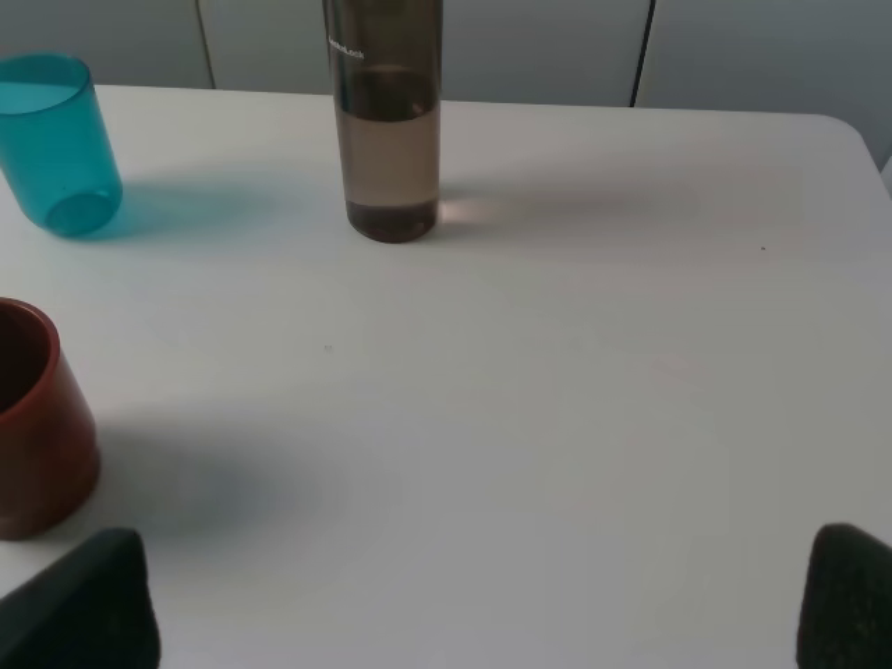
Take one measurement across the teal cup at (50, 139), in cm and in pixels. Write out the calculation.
True span ≈ 10.9 cm
Endpoints: (26, 54), (77, 234)
Apparent span = √((77 − 26)² + (234 − 54)²) = 187 px
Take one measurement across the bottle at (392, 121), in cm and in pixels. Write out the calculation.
True span ≈ 5.9 cm
Endpoints: (336, 121), (438, 121)
Apparent span = 438 − 336 = 102 px
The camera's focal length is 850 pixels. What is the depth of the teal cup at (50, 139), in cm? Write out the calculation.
Depth = focal length × true span ÷ apparent span = 850 × 10.9 ÷ 187 = 49.5 cm
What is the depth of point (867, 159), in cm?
62.0
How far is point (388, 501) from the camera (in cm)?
41.3
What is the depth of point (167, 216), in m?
0.56
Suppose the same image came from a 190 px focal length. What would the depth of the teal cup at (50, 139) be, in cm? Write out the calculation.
Depth = focal length × true span ÷ apparent span = 190 × 10.9 ÷ 187 = 11.1 cm
